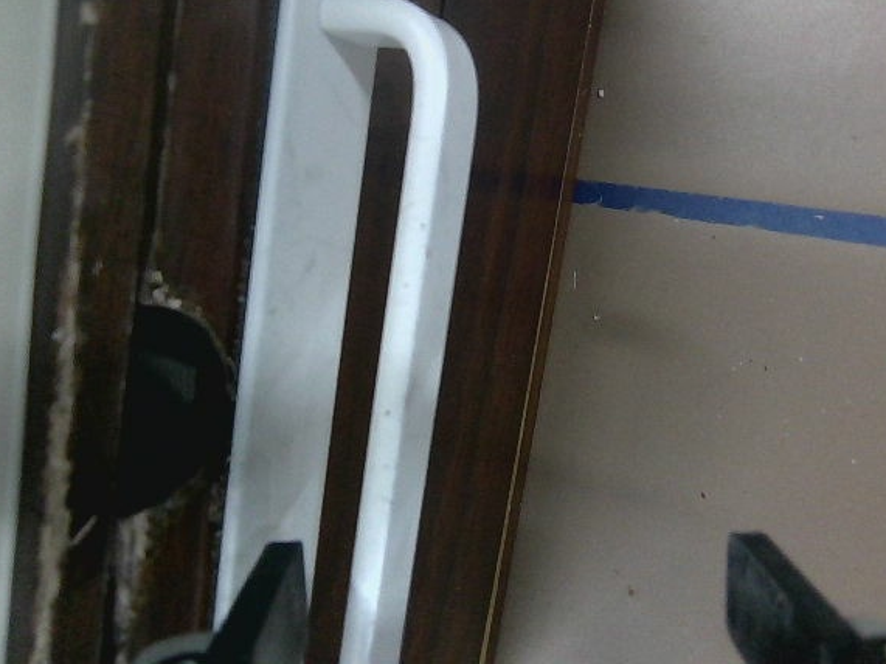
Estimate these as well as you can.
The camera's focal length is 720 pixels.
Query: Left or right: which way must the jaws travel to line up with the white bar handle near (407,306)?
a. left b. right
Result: a.
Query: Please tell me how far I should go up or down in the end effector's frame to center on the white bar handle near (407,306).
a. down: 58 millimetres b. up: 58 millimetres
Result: b.
